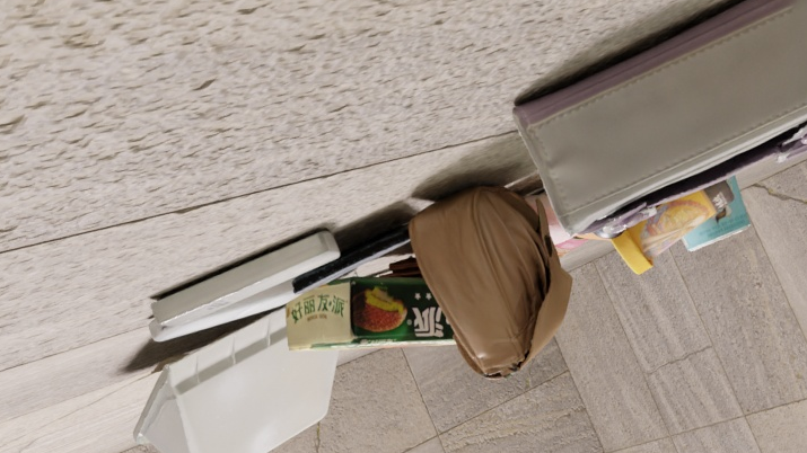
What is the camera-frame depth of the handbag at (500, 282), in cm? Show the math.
Edge pixels: (459, 193), (528, 362)
True size across the view ≈ 14.9 cm
Apparent size = √((528 - 459)² + (362 - 193)²) = 183 px
Focal length ≈ 1040 px
Distance = focal length · true size / apparent size = 1040 · 14.9 / 183 = 84.7 cm
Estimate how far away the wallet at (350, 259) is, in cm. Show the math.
Edge pixels: (292, 290), (408, 232)
True size across the view ≈ 10.5 cm
Apparent size = √((408 - 292)² + (290 - 232)²) = 130 px
Distance = focal length · true size / apparent size = 1040 · 10.5 / 130 = 84.0 cm
